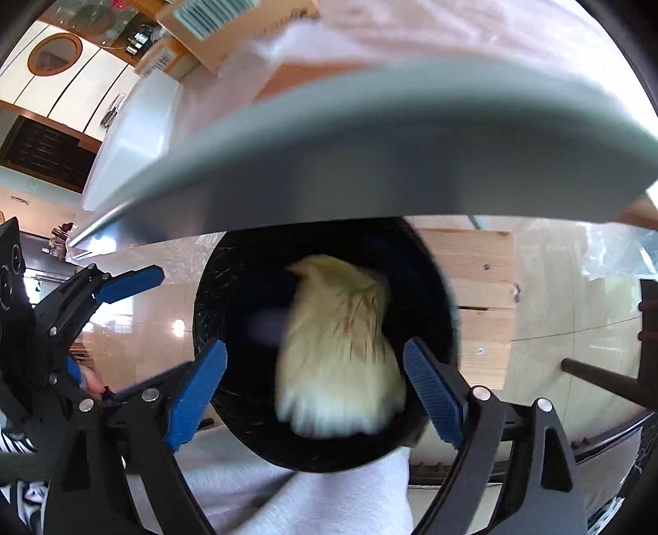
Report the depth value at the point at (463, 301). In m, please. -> 0.345 m
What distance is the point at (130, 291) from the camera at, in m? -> 0.145 m
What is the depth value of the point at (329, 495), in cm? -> 19.1 cm
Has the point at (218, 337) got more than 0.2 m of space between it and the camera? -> Yep
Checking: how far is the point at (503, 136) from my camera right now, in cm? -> 2.7 cm
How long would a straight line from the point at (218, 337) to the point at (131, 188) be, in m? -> 0.196 m
